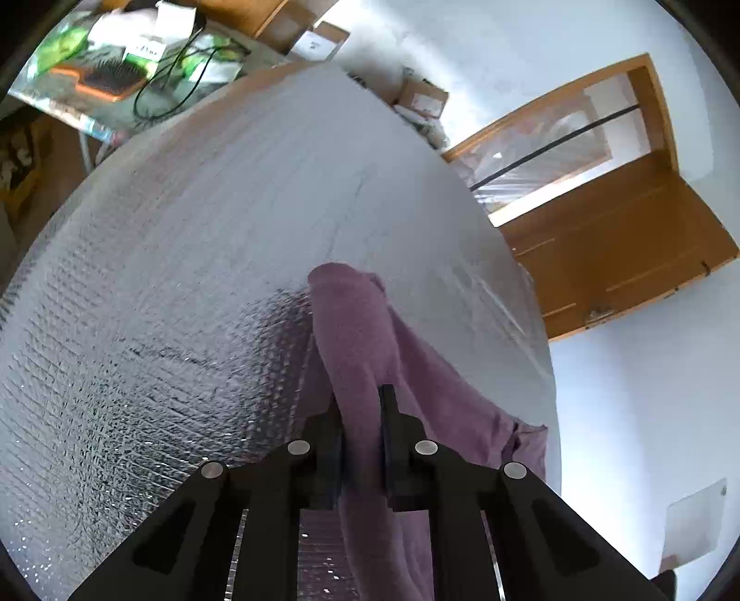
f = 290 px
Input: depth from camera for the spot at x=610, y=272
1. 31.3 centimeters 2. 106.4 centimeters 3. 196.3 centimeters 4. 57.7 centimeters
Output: 2
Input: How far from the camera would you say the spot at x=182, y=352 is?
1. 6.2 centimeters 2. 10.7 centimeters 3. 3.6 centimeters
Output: 2
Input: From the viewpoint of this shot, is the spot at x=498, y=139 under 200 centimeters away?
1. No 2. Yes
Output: 2
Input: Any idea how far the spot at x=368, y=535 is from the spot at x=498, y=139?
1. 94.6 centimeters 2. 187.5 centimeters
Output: 2
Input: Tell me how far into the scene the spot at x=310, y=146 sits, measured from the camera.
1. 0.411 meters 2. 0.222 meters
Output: 2
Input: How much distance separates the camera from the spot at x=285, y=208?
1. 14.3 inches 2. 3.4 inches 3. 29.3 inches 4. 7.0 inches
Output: 4
